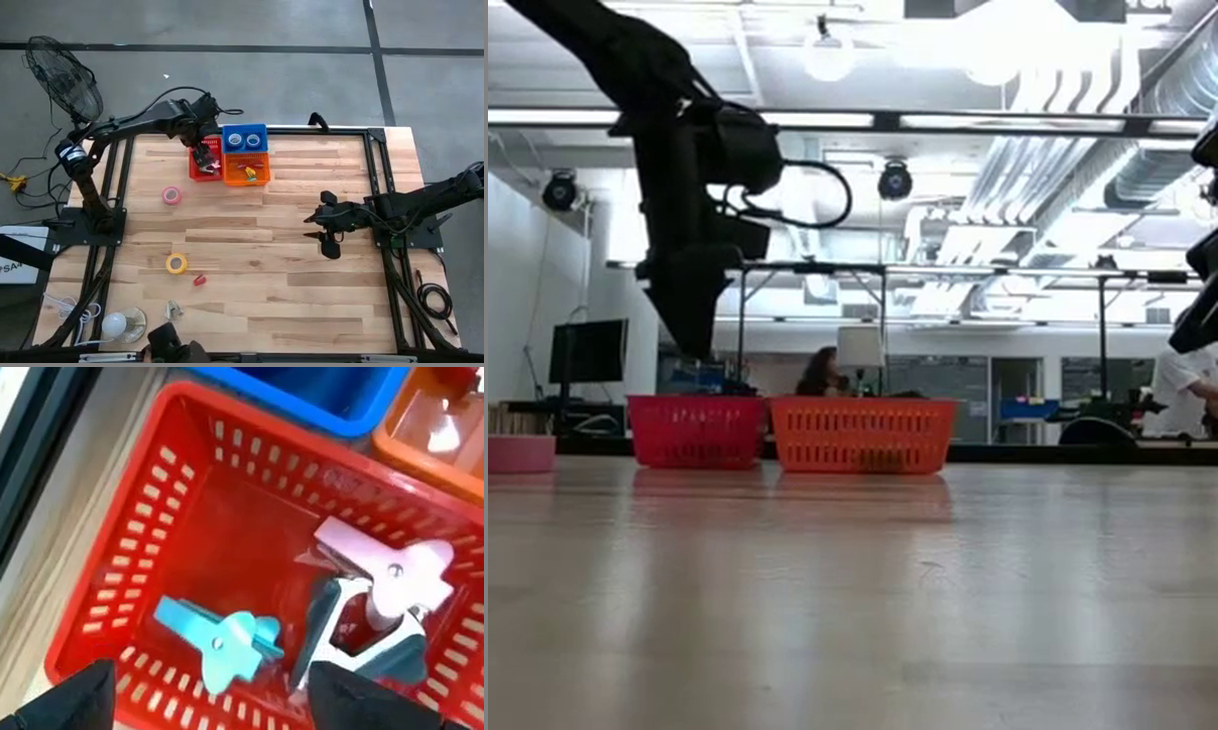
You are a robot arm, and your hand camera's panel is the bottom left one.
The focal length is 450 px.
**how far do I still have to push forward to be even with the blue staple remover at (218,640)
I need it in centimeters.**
5.7 cm

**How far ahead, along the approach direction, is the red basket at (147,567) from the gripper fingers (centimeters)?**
9.1 cm

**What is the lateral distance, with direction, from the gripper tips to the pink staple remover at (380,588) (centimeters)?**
6.0 cm right

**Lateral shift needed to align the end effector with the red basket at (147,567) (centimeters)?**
2.3 cm left

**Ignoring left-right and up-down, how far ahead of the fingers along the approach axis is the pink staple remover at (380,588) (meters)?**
0.051 m

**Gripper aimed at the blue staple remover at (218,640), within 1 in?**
yes

